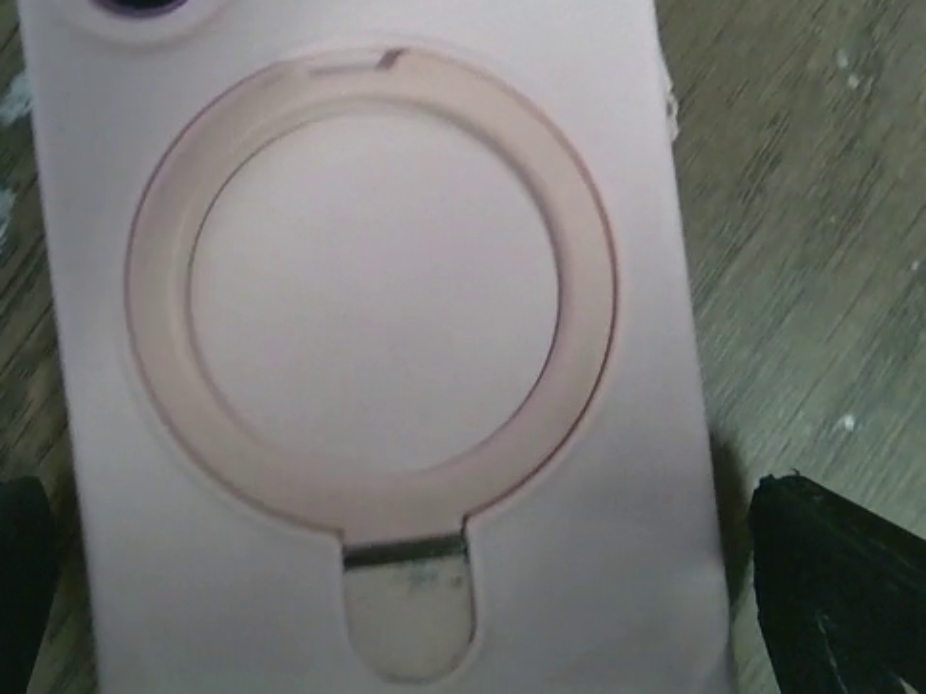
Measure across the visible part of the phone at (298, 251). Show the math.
Physical size ≈ 7.4 cm
Edge pixels: (52, 280), (679, 207)
Apparent size = √((679 - 52)² + (280 - 207)²) = 631 px
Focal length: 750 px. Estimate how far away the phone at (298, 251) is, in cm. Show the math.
Distance = focal length × physical size / apparent size = 750 × 7.4 / 631 = 8.8 cm
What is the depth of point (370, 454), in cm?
8.7
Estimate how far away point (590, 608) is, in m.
0.087
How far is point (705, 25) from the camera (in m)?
0.100
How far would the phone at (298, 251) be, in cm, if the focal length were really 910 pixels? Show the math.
Distance = focal length × physical size / apparent size = 910 × 7.4 / 631 = 10.7 cm
